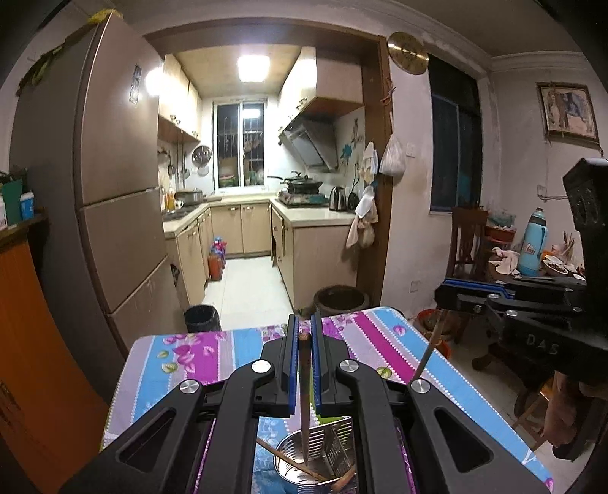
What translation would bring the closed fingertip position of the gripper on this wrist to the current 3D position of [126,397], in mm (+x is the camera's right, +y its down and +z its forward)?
(-376, 262, 194)

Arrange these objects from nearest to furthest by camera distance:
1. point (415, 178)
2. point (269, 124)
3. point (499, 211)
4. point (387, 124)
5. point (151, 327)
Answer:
1. point (151, 327)
2. point (387, 124)
3. point (415, 178)
4. point (499, 211)
5. point (269, 124)

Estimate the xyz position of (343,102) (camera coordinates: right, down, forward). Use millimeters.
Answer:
(288, -1121, 1391)

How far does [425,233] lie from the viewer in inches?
60.29

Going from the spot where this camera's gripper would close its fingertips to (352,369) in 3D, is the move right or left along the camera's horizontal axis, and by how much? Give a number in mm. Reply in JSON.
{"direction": "right", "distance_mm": 18}

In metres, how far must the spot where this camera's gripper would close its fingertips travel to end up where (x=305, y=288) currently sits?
1.667

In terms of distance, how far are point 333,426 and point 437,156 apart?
1792 millimetres

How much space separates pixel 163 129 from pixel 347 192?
1.828m

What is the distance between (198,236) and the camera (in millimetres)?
2070

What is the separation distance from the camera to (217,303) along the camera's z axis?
205.4cm

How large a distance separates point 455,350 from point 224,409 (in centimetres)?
182.0

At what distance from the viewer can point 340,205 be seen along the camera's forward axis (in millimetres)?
1900

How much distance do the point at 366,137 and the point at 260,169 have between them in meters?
2.198

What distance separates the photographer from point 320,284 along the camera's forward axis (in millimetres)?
1806

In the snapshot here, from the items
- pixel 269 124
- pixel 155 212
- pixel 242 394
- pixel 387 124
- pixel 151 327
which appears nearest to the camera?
pixel 242 394

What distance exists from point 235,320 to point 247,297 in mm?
390

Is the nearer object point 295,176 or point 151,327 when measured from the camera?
point 151,327

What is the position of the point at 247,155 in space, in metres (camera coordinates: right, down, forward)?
(-0.815, -1.525, 3.162)

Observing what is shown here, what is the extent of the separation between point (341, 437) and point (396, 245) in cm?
141.0

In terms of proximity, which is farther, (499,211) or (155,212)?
(499,211)

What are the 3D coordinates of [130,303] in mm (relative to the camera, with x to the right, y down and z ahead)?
(-621, 162, 667)

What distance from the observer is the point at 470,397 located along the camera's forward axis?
13.28 inches

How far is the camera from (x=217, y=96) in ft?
8.564

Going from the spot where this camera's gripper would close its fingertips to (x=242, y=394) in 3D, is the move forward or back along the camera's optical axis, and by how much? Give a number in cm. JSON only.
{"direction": "back", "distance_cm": 6.6}

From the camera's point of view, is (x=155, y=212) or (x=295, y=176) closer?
(x=155, y=212)

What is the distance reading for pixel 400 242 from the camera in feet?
4.866

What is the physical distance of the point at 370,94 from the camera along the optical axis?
1.253 meters
